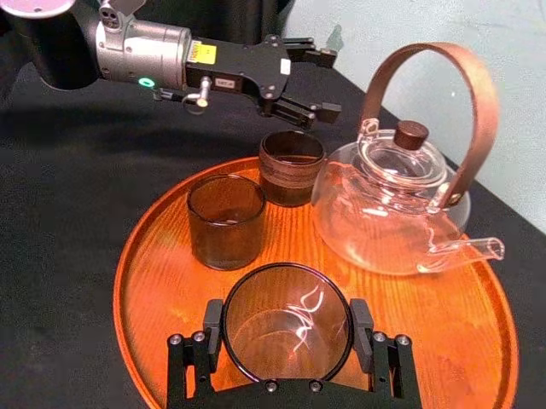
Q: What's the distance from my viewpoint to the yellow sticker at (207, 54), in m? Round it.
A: About 0.32 m
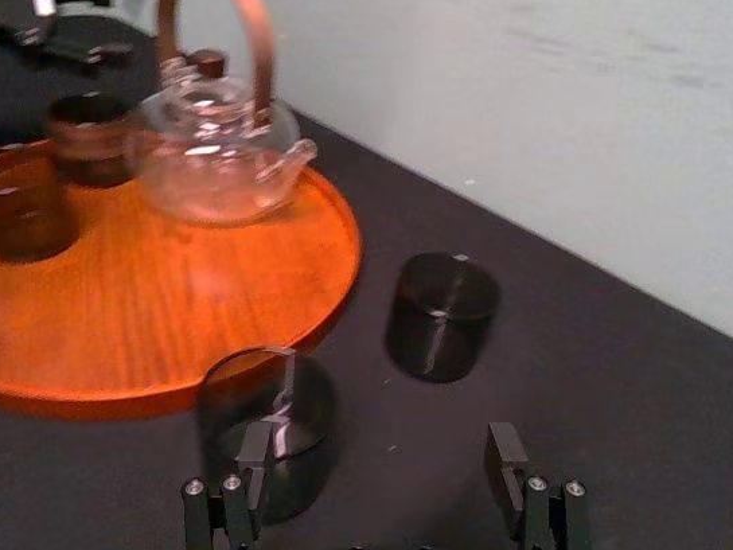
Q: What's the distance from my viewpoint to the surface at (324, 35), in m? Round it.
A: About 0.60 m
